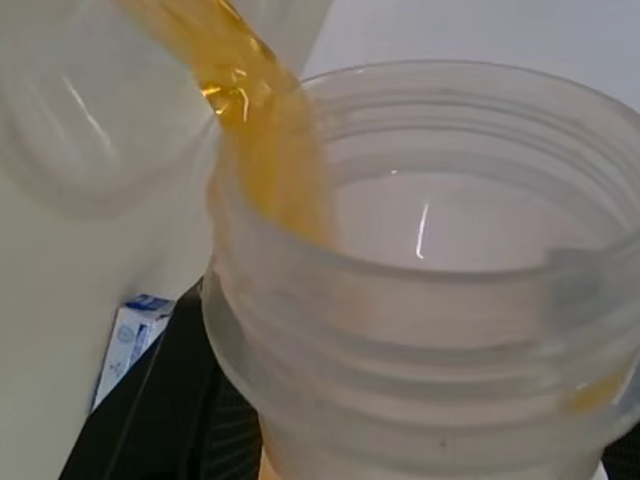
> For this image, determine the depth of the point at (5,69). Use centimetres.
24.7
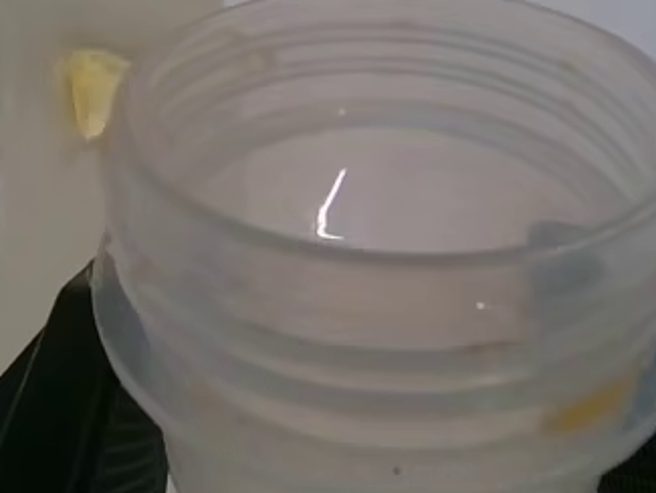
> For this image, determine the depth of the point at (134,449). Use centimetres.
6.8
